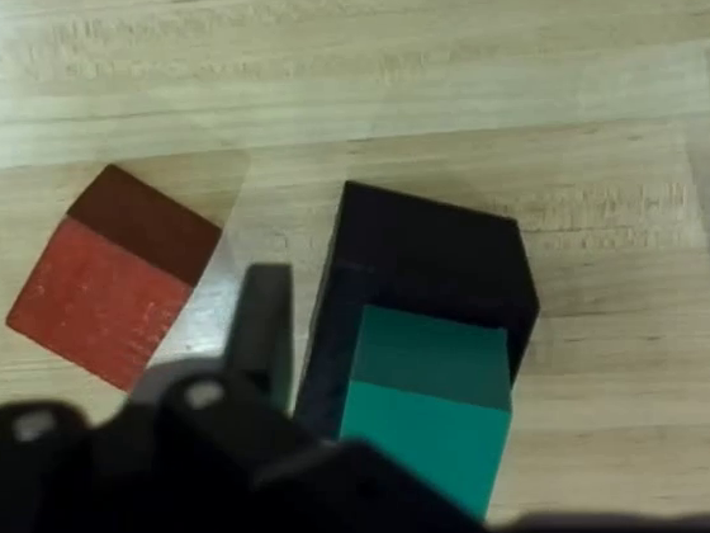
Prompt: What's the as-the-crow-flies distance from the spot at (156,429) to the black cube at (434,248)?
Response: ~204 millimetres

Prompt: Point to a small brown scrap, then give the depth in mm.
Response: I can't spot any small brown scrap.

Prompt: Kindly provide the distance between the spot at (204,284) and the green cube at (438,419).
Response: ~150 millimetres

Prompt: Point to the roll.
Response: I can't tell, because I don't see any roll.

